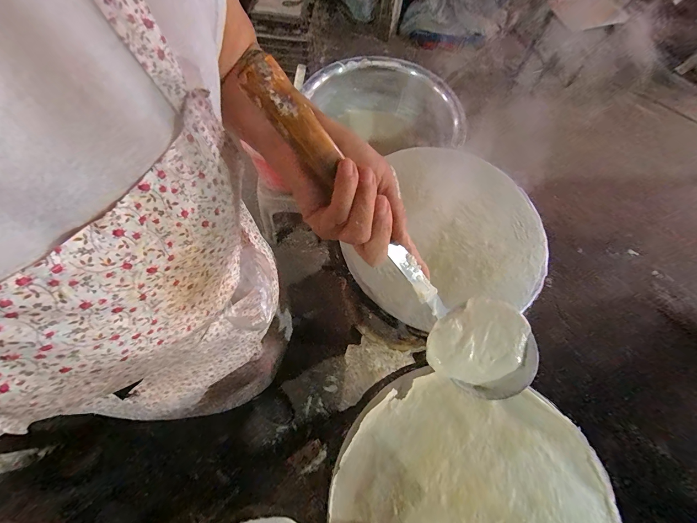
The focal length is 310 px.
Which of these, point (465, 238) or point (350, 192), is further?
point (465, 238)

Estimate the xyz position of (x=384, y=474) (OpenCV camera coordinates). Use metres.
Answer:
(0.049, 0.291, 0.424)

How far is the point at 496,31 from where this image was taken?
2.117 meters

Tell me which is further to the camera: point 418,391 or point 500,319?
point 418,391

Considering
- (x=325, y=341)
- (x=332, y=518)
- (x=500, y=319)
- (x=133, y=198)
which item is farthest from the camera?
(x=325, y=341)

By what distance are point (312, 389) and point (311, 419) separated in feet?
0.366

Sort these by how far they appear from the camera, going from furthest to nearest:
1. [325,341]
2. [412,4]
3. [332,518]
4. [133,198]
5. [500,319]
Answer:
[412,4], [325,341], [332,518], [500,319], [133,198]

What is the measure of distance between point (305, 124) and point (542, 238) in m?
0.545

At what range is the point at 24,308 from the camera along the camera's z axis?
0.157 m

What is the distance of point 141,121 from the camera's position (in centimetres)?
18.5

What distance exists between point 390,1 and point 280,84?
256.7 cm

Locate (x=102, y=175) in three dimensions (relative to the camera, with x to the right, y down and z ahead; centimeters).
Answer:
(-14.4, -5.1, 18.1)

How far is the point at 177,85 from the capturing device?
207 mm

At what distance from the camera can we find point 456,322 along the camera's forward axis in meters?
0.316

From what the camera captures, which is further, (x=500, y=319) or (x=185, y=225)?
(x=500, y=319)

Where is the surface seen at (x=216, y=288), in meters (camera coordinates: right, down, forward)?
(-0.132, 0.027, 0.309)

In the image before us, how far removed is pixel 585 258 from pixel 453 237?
1.741 metres

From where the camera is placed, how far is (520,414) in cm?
45.4

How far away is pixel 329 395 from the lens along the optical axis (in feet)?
4.146

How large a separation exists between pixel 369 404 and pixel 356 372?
473 mm

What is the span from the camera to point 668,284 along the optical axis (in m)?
1.495

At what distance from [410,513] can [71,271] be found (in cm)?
46.4

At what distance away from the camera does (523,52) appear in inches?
83.56
